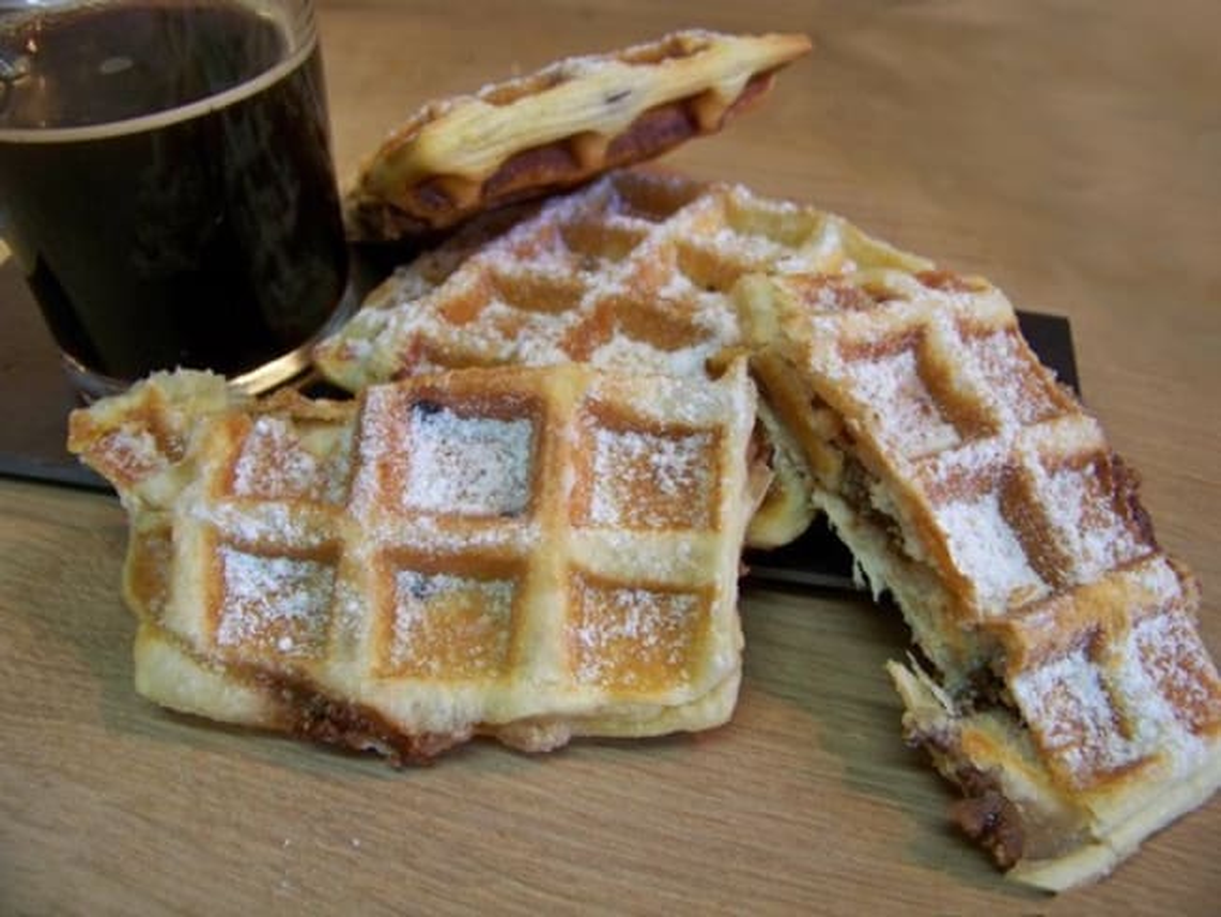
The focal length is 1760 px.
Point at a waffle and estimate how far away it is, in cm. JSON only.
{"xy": [436, 551], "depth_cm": 28.9}
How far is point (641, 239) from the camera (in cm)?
35.7
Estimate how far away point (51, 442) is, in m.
0.343
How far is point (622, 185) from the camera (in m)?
0.383
